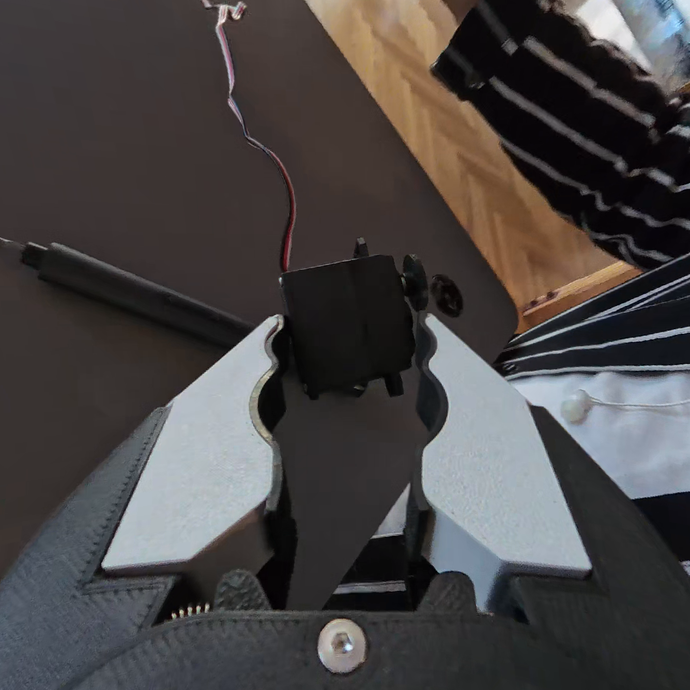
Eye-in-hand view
Work out how far the screwdriver at column 128, row 284 is from the camera's viewpoint. Roughly is fine.
Answer: 18 cm
quick q: the small black motor box at column 345, row 324 under 20 cm from the cam? Yes or no?
Answer: yes
how far between the table at column 20, row 75 and the small black motor box at column 345, row 324
Roughly is fine.
Answer: 20 cm
Which of the point at column 390, row 49 and the table at column 20, row 75 is the camera farther from?
Answer: the point at column 390, row 49
Which is nearer to the camera, would you say: the point at column 275, row 394 or the point at column 388, row 385?
Answer: the point at column 275, row 394
the point at column 454, row 370 further than 20 cm from cam
Yes or no?
Answer: no
How far into the scene is the point at column 65, row 572, counting from the camera? Roughly is fine.
Answer: 6 cm
